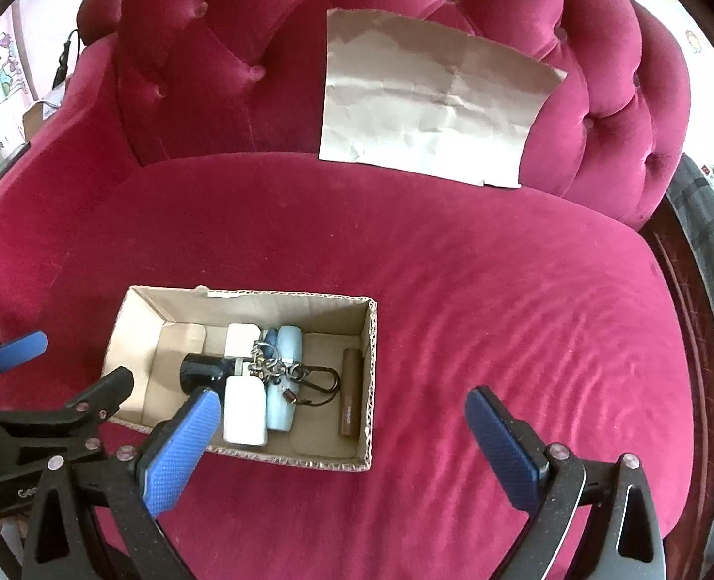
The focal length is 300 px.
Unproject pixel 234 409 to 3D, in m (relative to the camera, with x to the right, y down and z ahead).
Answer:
(-0.088, 0.086, 0.191)

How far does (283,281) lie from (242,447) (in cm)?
16.5

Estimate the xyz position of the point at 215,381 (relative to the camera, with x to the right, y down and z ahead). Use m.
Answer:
(-0.111, 0.071, 0.208)

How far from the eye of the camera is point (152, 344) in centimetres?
24.1

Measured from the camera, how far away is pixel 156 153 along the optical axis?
43.0cm

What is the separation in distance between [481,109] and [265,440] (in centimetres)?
46.4

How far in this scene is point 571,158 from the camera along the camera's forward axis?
1.199 ft

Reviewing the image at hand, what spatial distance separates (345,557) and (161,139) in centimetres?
64.9

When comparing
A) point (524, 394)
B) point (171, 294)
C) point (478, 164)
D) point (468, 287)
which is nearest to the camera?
point (171, 294)

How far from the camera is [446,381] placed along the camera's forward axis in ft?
0.832

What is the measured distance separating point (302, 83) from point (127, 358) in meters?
0.402

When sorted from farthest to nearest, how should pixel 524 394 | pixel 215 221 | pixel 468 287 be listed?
1. pixel 215 221
2. pixel 468 287
3. pixel 524 394

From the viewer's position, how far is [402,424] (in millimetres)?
232

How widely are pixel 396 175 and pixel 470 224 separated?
0.402ft

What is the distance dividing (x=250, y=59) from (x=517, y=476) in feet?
1.687

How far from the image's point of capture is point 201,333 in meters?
0.256

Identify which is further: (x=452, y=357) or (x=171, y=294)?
(x=452, y=357)

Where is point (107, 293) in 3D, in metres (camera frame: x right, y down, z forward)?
(-0.305, 0.001, 0.273)

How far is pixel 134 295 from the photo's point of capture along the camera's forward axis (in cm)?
21.1

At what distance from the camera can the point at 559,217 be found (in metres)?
0.377

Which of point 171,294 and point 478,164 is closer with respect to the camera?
point 171,294

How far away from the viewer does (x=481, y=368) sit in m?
0.259

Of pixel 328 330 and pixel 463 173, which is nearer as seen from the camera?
pixel 328 330
